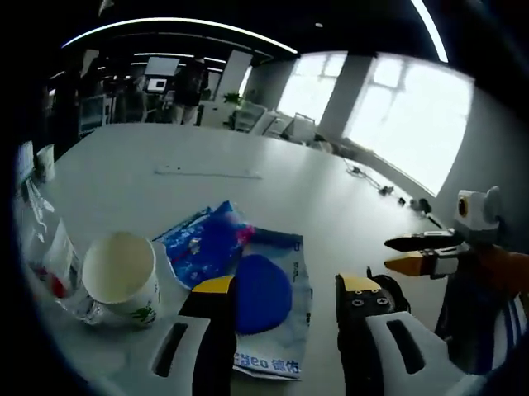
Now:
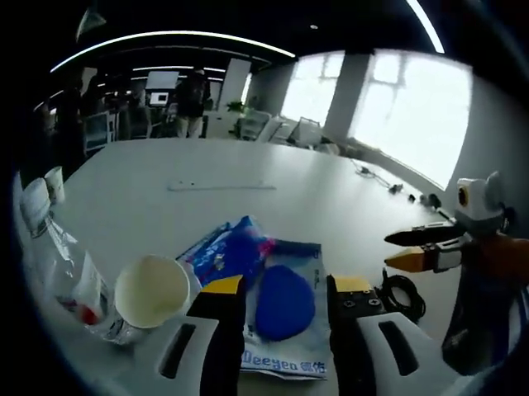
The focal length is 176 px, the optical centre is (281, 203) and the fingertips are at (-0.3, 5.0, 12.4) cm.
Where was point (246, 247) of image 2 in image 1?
[224, 233]
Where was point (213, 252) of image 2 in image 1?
[189, 234]
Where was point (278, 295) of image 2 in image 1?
[254, 286]
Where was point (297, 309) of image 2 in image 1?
[274, 303]
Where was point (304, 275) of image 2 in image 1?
[283, 267]
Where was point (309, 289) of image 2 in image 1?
[287, 281]
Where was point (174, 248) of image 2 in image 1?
[153, 229]
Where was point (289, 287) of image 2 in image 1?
[267, 278]
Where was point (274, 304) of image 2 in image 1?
[249, 294]
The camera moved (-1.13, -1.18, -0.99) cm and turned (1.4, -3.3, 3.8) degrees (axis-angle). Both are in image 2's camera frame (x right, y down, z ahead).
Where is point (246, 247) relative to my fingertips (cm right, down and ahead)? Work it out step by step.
In image 1: (224, 233)
Lens distortion: small
Without the rotation = (224, 233) rotated by (-1.4, 3.3, -3.8) degrees = (237, 240)
Parallax in x = 237 - 246 = -9 px, too small to triangulate
Depth ≈ 24.2 cm
Right of the camera ≈ -5.0 cm
Down from the camera ≈ 6.3 cm
From the fingertips = (right, down, depth) - fingertips = (-5.0, 6.3, 24.2) - (-0.3, 5.0, 12.4) = (-4.7, 1.3, 11.8) cm
Between the fingers? no
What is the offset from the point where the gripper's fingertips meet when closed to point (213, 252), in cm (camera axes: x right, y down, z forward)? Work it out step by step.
In image 1: (189, 234)
Lens distortion: too large to triangulate
Depth ≈ 20.6 cm
Right of the camera ≈ -8.7 cm
Down from the camera ≈ 6.2 cm
From the fingertips = (right, down, depth) - fingertips = (-8.7, 6.2, 20.6) - (-0.3, 5.0, 12.4) = (-8.4, 1.2, 8.2) cm
Between the fingers? no
